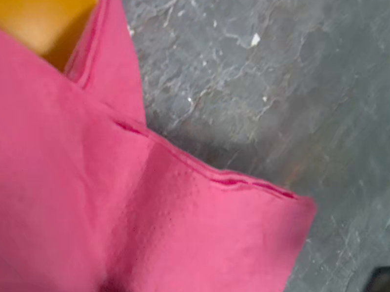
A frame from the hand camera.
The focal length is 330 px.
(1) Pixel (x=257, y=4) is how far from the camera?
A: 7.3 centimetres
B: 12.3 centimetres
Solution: B
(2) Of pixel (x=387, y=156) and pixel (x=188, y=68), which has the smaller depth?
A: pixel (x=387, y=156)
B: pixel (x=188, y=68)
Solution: B
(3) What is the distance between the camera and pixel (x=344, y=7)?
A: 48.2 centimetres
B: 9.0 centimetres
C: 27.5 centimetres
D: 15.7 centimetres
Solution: D
